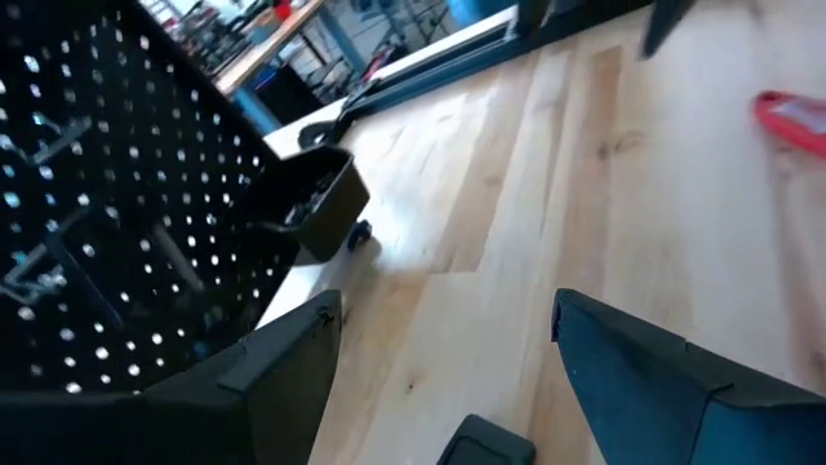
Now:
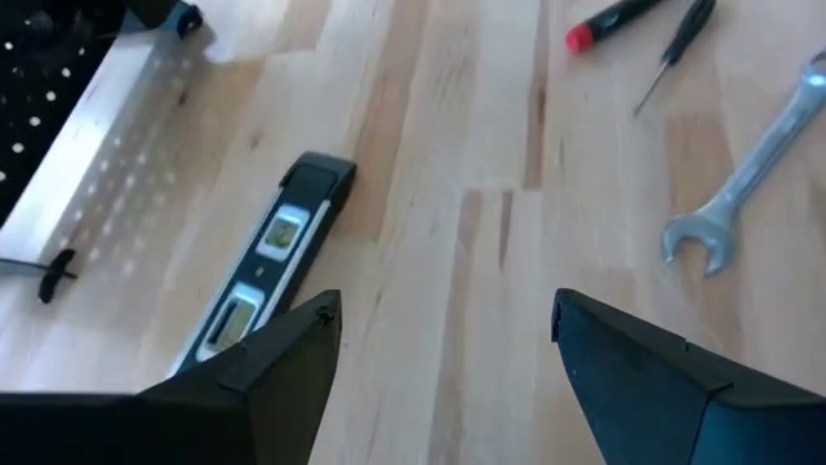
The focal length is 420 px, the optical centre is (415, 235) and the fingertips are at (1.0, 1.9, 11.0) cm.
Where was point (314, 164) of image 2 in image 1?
[481, 441]
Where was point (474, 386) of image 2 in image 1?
out of view
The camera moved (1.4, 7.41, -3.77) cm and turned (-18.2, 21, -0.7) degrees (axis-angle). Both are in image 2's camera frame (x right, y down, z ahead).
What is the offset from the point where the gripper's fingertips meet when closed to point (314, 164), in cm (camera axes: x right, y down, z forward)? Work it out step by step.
Match in image 1: (481, 441)
Lens distortion: small
Without the rotation = (481, 441) rotated by (18.2, -21, 0.7) degrees = (323, 293)
Shift in y = 293 − 164 = 129 px
Pixels from centre = 293 − 235 = 58 px
Depth = (focal length × move down − pixels from centre × move ahead) ÷ shift = (420 × 7.41 − 58 × (-3.77)) ÷ 129 = (3112.2 − (-218.66)) ÷ 129 = 3330.86 ÷ 129 = 25.8 cm
Right of the camera = (x − centre x) × depth ÷ focal length = (314 − 415) × 25.8 ÷ 420 = -6.2 cm
Down from the camera = (y − centre y) × depth ÷ focal length = (164 − 235) × 25.8 ÷ 420 = -4.4 cm
From the fingertips = (right, down, depth) − fingertips = (-6.2, -4.4, 25.8) − (1.0, 1.9, 11.0) = (-7.2, -6.3, 14.8) cm
Between the fingers? no
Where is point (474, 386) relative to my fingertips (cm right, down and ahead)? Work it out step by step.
Match in image 1: out of view, so can't triangulate
Depth ≈ 19.2 cm
Right of the camera = (x − centre x) × depth ÷ focal length = (474 − 415) × 19.2 ÷ 420 = 2.7 cm
Down from the camera = (y − centre y) × depth ÷ focal length = (386 − 235) × 19.2 ÷ 420 = 6.9 cm
From the fingertips = (right, down, depth) − fingertips = (2.7, 6.9, 19.2) − (1.0, 1.9, 11.0) = (1.7, 5.0, 8.2) cm
Between the fingers? no
